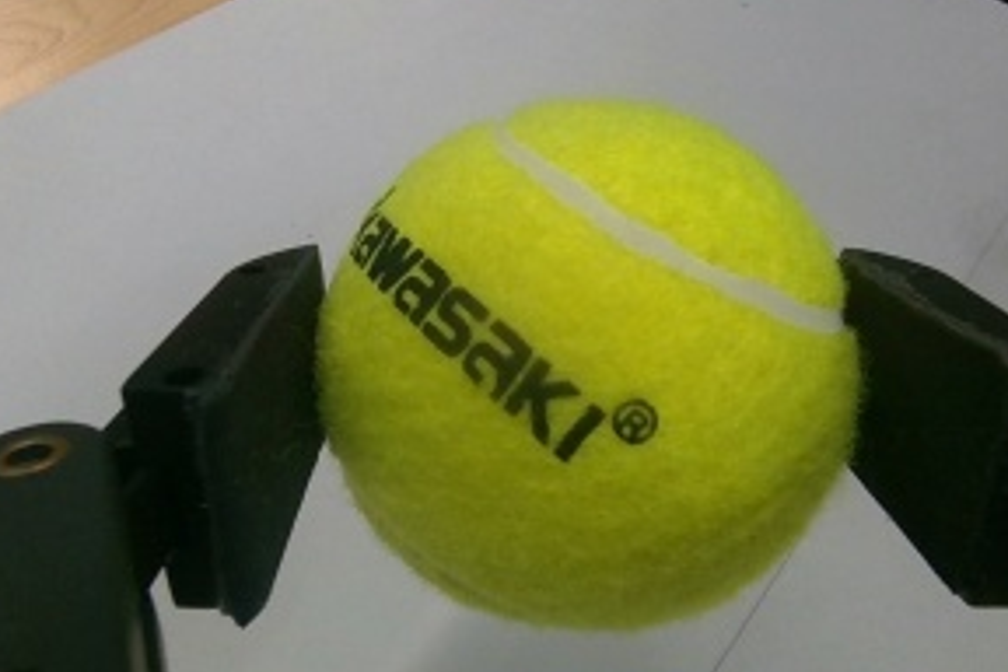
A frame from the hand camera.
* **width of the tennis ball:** 67 millimetres
